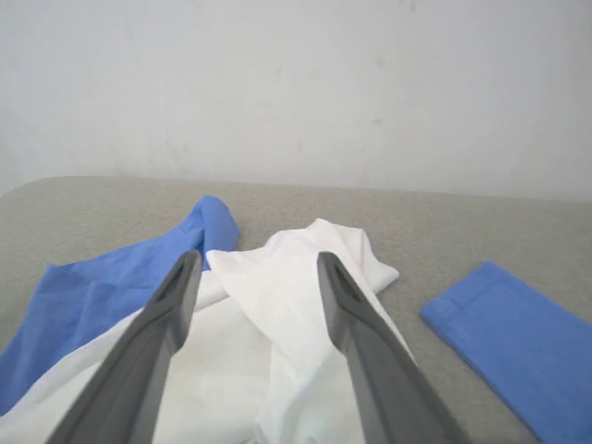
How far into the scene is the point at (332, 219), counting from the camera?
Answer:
366 mm, roughly.
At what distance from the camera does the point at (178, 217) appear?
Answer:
It's 387 mm away.
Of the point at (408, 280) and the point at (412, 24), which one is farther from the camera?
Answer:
the point at (412, 24)
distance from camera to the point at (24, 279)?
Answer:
Estimated at 302 mm.
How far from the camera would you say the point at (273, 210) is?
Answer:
Somewhere near 390 mm.
